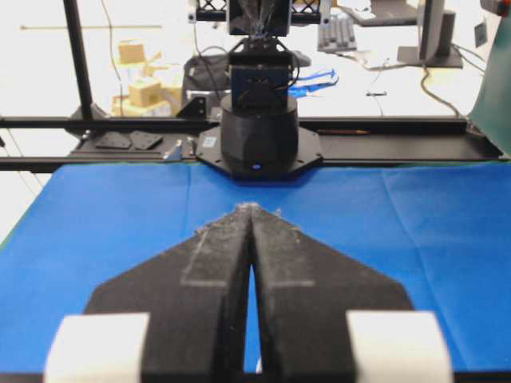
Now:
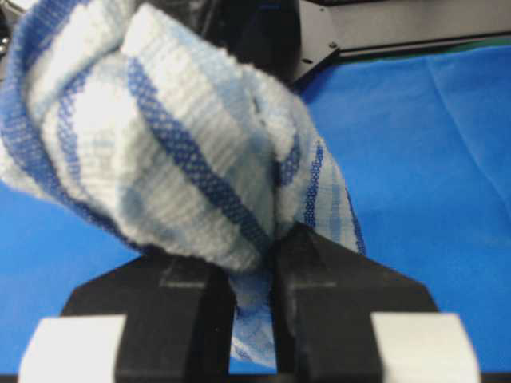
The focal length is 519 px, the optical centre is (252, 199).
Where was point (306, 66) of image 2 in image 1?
[299, 164]
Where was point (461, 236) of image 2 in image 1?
[389, 267]
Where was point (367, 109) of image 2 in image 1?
[337, 194]
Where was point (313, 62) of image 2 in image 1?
[304, 162]
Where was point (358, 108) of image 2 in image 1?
[332, 193]
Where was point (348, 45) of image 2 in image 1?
[329, 156]
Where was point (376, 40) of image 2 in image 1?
[349, 156]
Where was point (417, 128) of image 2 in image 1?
[369, 208]
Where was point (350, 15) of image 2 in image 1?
[332, 140]
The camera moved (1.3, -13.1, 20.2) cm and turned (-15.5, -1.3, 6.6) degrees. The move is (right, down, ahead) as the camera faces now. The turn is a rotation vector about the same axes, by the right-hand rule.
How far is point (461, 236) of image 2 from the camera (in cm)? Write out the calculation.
Match in image 1: (389, 267)
Lens distortion: small
Corrected for the turn = (389, 267) rotated by (15.5, 1.3, -6.6) degrees = (401, 109)
Shift in y = 109 - 236 = -127 px
Pixels from centre = 109 - 199 = -90 px
Depth = (focal length × move down - pixels from centre × move ahead) / shift = (519 × (-13.1) - (-90) × 20.2) / (-127) = (-6798.9 - (-1818)) / (-127) = -4980.9 / (-127) = 39.2 cm
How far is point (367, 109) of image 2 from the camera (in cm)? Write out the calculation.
Match in image 1: (337, 194)
Lens distortion: small
Corrected for the turn = (337, 194) rotated by (15.5, 1.3, -6.6) degrees = (344, 38)
Shift in y = 38 - 109 = -71 px
Pixels from centre = 38 - 199 = -161 px
Depth = (focal length × move down - pixels from centre × move ahead) / shift = (519 × (-13.1) - (-161) × 20.2) / (-71) = (-6798.9 - (-3252.2)) / (-71) = -3546.7 / (-71) = 50.0 cm
